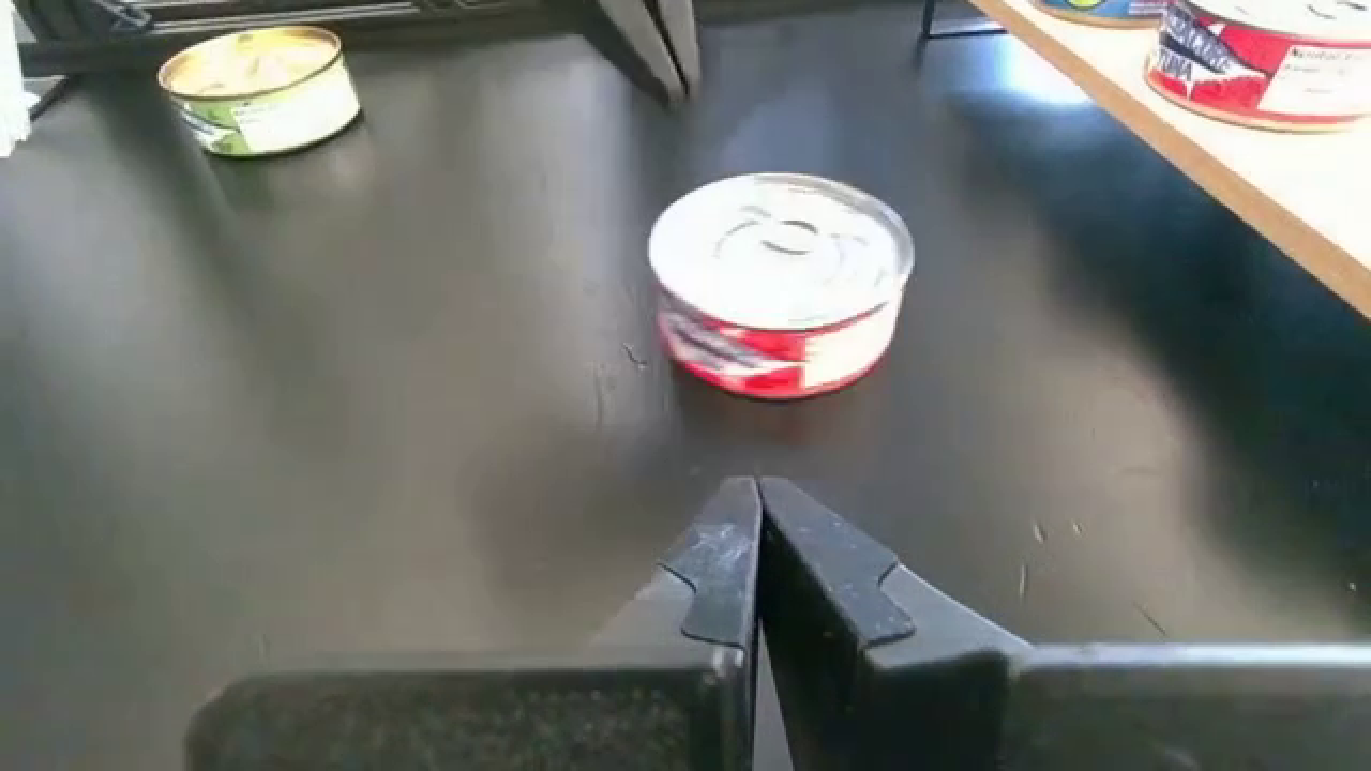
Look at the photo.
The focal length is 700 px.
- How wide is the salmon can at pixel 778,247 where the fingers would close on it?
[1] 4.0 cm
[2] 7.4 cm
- 2
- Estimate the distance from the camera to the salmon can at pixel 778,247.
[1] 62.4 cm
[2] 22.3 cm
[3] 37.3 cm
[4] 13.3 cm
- 2
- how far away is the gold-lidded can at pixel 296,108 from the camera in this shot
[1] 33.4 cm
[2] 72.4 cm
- 1
